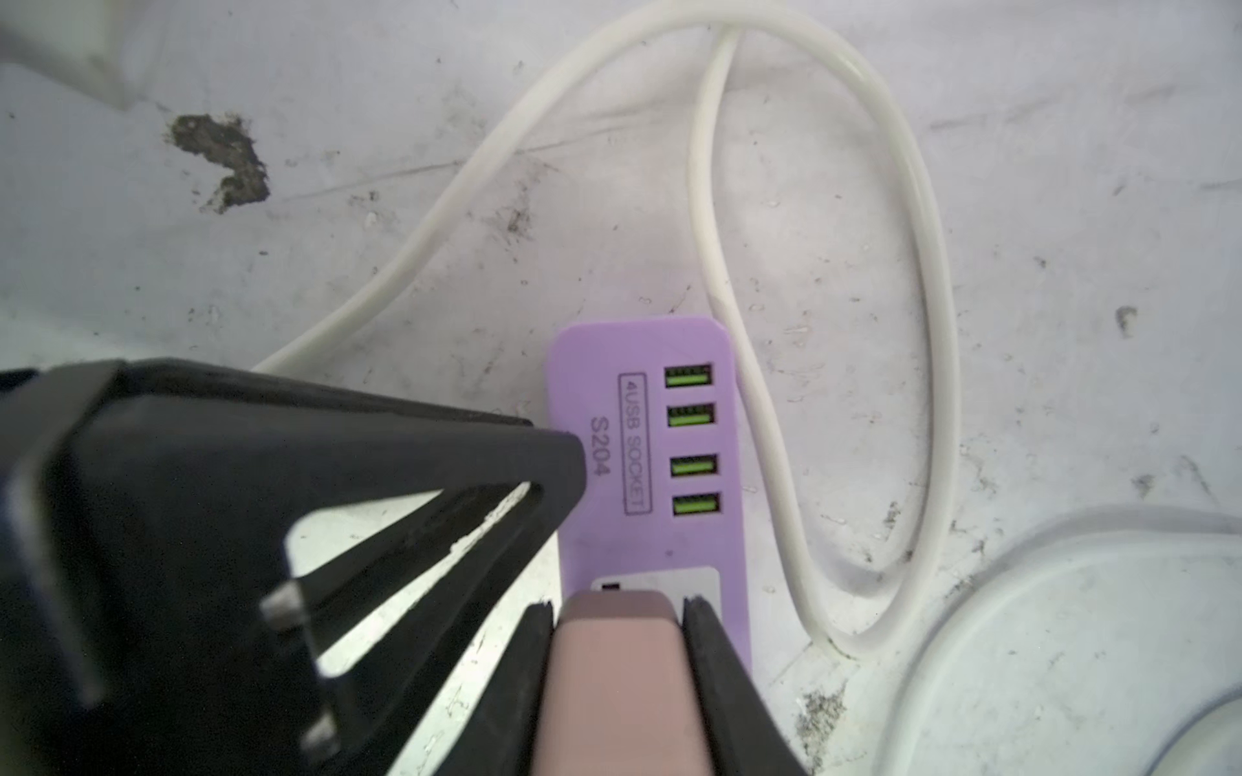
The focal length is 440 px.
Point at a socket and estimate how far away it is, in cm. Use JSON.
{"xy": [640, 471], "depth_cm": 11.2}
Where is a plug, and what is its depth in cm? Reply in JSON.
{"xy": [616, 670], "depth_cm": 7.5}
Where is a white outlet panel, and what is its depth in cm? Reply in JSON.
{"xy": [702, 581], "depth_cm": 11.4}
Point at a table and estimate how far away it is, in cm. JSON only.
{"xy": [1074, 201], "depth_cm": 15.3}
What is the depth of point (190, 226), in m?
0.13
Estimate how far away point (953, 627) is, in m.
0.15
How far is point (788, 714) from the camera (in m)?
0.15
